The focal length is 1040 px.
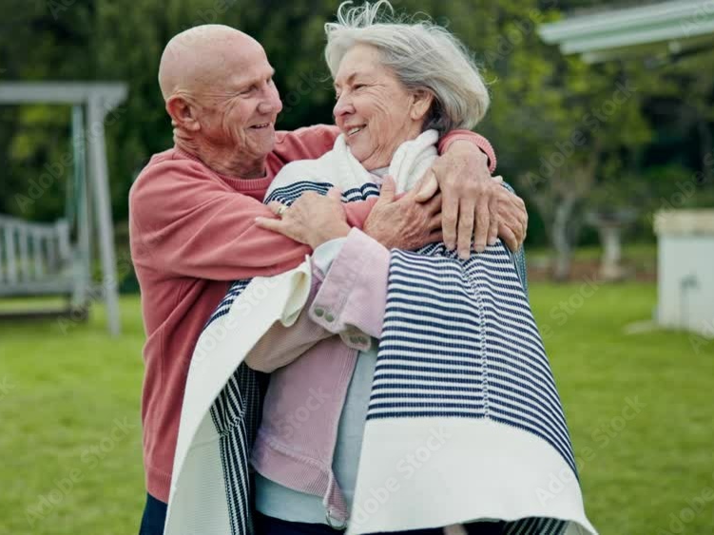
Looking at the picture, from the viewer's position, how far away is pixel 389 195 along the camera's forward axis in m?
1.90

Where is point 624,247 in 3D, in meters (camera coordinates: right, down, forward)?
(5.22, -0.39, 20.54)

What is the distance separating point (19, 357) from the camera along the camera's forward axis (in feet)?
29.1

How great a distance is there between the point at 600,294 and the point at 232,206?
12.7 m

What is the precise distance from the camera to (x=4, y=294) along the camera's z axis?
9.83 m

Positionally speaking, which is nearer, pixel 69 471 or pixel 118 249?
pixel 69 471

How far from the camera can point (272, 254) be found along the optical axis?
1.84 meters

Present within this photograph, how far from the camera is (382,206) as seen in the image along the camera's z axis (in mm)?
1885

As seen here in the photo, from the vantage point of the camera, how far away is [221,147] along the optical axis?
80.5 inches

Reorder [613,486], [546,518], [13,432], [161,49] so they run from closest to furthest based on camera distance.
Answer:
[546,518], [613,486], [13,432], [161,49]

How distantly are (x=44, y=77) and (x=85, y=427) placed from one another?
15.9 meters

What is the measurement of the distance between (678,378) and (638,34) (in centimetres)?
381

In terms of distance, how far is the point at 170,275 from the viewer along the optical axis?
1.98 metres

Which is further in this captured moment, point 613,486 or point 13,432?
point 13,432

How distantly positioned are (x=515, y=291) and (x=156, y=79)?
15.9 m

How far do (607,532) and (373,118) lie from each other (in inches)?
110

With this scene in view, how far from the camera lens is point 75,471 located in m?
5.24

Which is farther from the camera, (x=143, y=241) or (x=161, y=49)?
(x=161, y=49)

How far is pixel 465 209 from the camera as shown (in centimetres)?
186

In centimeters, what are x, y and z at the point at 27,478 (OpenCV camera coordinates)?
(-165, 106, 515)

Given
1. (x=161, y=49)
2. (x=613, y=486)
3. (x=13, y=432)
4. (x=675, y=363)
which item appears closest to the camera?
(x=613, y=486)

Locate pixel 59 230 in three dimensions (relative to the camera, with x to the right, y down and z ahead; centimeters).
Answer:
(-307, -38, 1066)

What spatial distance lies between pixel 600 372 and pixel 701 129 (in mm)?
17681
